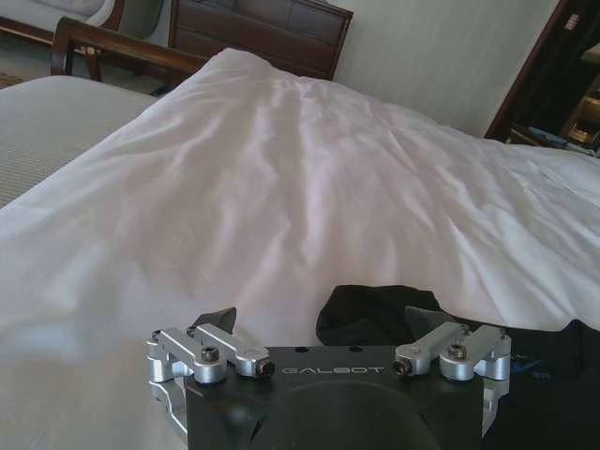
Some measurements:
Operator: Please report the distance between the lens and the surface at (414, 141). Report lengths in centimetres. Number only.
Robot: 93.1
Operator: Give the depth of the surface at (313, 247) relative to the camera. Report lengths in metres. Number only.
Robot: 0.368
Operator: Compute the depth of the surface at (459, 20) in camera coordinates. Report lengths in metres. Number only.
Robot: 2.856
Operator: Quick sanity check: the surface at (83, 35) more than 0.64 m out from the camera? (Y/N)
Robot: Y
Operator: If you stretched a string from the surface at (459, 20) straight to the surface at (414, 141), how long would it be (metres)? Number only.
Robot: 2.567
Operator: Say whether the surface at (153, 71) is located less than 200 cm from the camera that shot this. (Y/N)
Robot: N
